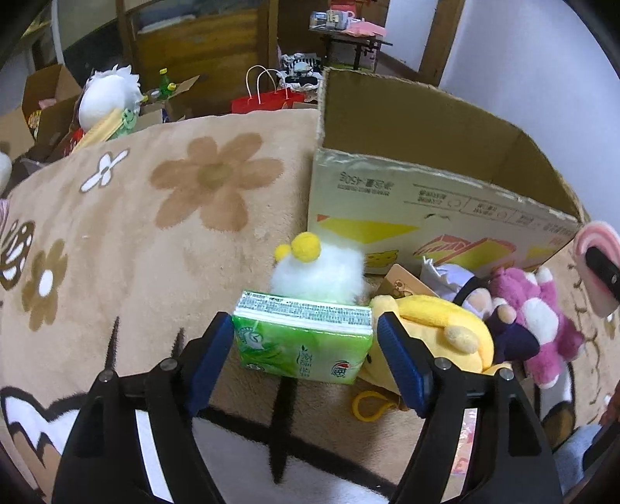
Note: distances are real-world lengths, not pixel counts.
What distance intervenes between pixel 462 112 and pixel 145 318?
349 millimetres

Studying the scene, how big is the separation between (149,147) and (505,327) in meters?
0.420

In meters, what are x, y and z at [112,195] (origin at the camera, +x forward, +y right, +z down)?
(0.215, -0.239, -0.071)

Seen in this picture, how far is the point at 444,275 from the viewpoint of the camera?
0.132 metres

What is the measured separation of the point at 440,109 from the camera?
17.7cm

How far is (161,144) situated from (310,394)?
1.124ft

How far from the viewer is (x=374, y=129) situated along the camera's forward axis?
0.214 metres

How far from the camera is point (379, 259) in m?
0.165

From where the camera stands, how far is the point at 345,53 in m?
1.009

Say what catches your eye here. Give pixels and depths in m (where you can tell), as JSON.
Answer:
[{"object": "box", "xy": [426, 194], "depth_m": 0.103}, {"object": "yellow plush", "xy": [438, 330], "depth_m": 0.107}, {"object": "red paper bag", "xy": [267, 101], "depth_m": 0.637}, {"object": "pink plush", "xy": [539, 322]}, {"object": "green tissue pack", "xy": [306, 341], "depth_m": 0.109}, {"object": "dark-haired doll", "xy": [477, 299], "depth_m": 0.119}]

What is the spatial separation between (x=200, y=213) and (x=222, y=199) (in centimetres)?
2.6

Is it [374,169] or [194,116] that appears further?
[194,116]

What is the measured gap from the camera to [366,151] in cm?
24.0

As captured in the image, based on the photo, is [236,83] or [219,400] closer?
[219,400]

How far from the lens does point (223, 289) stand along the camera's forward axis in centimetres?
17.5

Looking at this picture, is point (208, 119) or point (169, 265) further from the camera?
point (208, 119)

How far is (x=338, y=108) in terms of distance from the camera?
7.81 inches

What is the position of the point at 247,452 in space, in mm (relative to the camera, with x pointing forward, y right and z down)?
(115, -40, 133)
